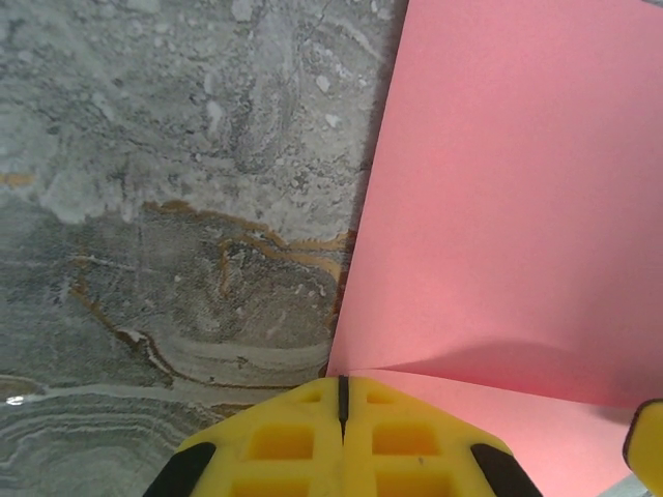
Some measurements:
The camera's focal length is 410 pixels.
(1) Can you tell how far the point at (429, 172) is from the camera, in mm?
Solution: About 88 mm
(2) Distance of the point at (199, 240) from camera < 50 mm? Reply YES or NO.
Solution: NO
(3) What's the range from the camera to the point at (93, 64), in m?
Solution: About 0.063 m
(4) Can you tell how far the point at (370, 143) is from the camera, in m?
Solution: About 0.083 m
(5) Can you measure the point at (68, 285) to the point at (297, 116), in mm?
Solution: About 50 mm
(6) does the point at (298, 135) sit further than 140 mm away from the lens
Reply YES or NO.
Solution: NO
